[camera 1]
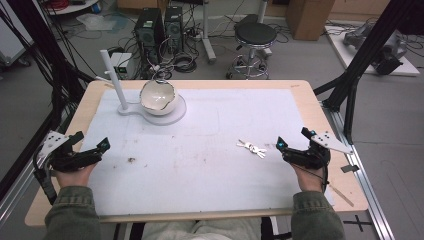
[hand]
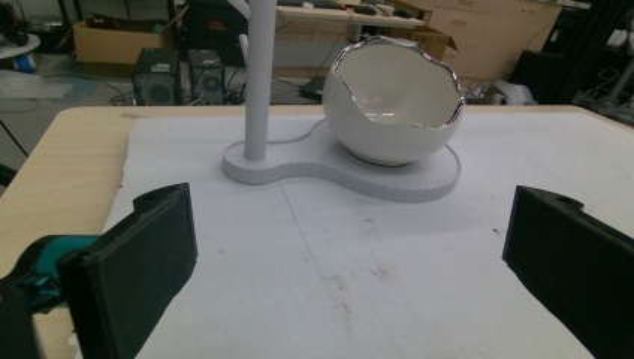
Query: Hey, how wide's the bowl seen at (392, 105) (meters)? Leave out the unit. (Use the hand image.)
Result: 0.129
